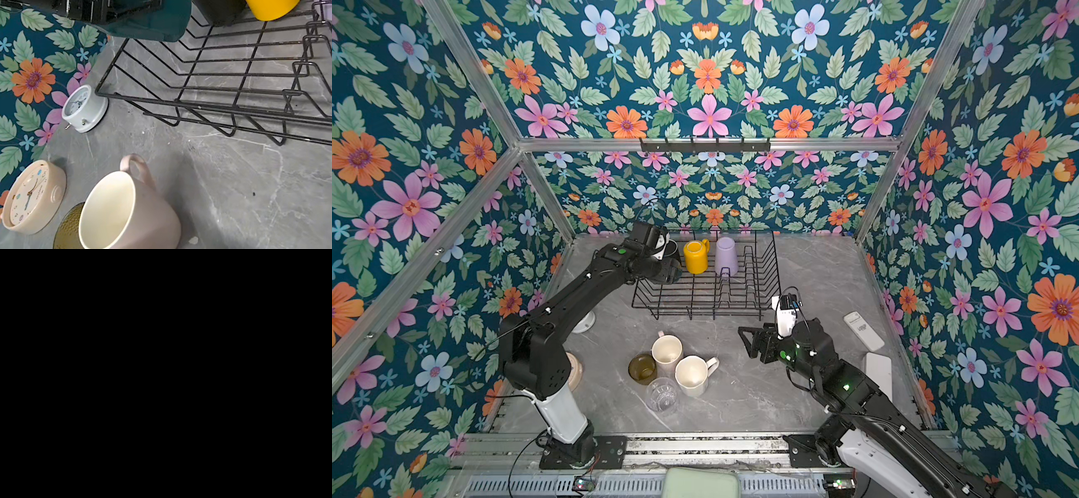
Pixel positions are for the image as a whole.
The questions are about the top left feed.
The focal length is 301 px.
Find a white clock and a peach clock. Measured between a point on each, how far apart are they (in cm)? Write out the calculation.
White clock: at (84, 109), depth ≈ 58.1 cm
Peach clock: at (32, 196), depth ≈ 55.0 cm
Gap across the image ≈ 17.2 cm
Depth gap = 58.1 − 55.0 = 3.1 cm
Straight-line distance = √(gap across the image² + depth gap²) = √(17.2² + 3.1²) = 17.5 cm
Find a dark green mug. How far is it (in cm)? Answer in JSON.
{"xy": [164, 8], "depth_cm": 33.6}
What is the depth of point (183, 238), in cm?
37.4
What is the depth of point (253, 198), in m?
0.35
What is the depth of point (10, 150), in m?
0.71
